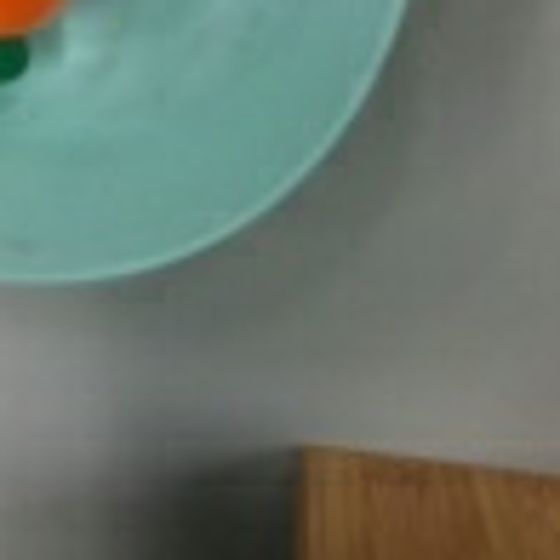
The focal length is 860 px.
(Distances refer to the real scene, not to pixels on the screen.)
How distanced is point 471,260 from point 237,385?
0.070 metres

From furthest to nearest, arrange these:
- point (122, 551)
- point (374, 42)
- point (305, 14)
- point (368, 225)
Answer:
1. point (122, 551)
2. point (368, 225)
3. point (305, 14)
4. point (374, 42)

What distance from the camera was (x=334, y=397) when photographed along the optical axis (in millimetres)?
232

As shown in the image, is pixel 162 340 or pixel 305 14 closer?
pixel 305 14

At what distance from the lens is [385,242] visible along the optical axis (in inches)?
8.22

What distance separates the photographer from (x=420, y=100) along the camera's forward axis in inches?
7.54

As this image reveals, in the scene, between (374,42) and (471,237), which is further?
(471,237)

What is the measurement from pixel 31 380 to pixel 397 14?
145 mm

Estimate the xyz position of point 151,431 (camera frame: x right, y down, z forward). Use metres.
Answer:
(-0.035, 0.042, 0.239)

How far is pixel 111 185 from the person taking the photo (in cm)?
17.3

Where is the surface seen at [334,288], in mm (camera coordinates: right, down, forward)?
(14, 2, 216)

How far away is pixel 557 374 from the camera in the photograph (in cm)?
22.6

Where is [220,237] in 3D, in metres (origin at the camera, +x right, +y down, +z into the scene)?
(-0.010, -0.007, 0.152)

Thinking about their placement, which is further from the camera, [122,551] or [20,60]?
[122,551]

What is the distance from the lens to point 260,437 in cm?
24.0

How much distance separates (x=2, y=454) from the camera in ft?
0.800

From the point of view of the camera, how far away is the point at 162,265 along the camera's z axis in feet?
0.701

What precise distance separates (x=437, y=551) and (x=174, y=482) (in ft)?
0.256

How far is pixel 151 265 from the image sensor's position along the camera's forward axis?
15.7 cm

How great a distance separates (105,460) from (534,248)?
13.0 centimetres

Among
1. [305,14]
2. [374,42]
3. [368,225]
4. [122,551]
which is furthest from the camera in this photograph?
[122,551]

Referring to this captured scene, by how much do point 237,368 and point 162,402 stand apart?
0.023 meters
